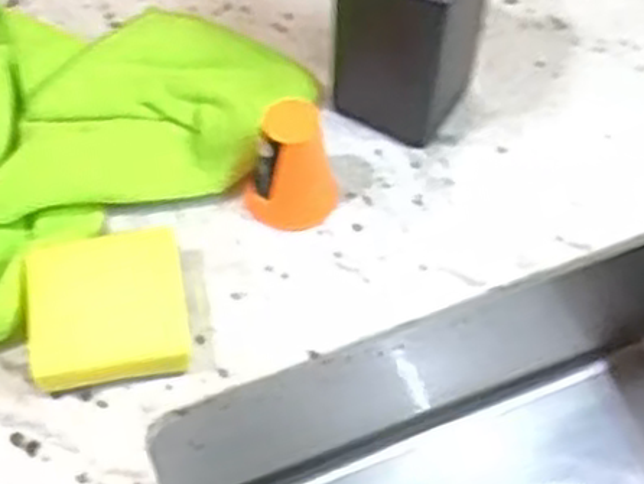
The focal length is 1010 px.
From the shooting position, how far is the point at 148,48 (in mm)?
631

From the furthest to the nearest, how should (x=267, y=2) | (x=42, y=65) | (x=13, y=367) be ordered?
(x=267, y=2) > (x=42, y=65) > (x=13, y=367)

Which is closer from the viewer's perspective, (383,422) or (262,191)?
(262,191)

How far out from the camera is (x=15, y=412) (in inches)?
20.08

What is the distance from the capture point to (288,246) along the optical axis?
0.567m

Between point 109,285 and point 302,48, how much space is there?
0.749 feet

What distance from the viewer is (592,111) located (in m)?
0.626

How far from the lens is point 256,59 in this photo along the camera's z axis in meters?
0.630

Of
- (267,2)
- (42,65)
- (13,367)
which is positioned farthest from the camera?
(267,2)

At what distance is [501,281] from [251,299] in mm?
138

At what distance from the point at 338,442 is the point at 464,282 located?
0.676 ft

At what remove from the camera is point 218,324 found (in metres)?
0.545

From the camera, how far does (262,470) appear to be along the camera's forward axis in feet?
2.317

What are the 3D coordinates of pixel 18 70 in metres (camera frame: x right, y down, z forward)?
(-0.180, -0.101, 0.603)

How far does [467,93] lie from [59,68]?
0.247 meters

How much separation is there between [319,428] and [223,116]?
0.788ft

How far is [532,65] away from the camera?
0.643 meters

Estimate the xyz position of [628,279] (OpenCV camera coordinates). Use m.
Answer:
(0.213, 0.026, 0.703)

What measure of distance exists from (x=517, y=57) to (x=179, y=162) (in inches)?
8.97

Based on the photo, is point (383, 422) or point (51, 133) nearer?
point (51, 133)

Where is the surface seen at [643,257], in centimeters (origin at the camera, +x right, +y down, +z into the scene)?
(21.9, 1.1, 69.0)

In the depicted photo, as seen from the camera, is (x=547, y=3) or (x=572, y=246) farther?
(x=547, y=3)

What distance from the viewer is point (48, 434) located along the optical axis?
50.4 cm
